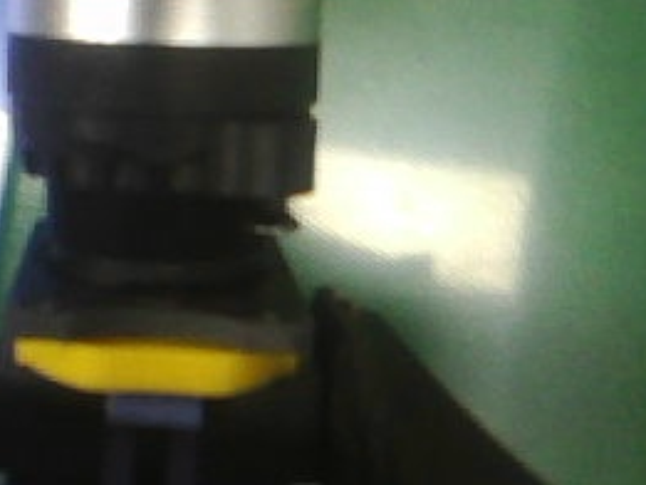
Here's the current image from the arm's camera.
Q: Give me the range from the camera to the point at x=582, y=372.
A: Approximately 22.3 cm
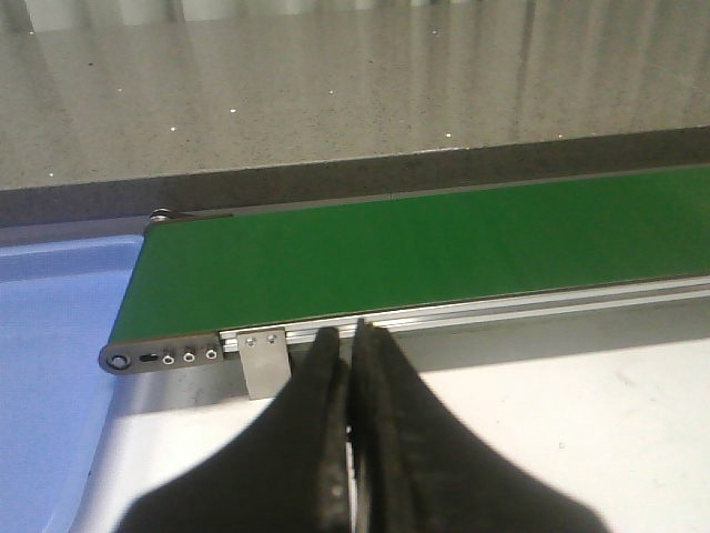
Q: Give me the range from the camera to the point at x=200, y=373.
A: Approximately 43.7 cm
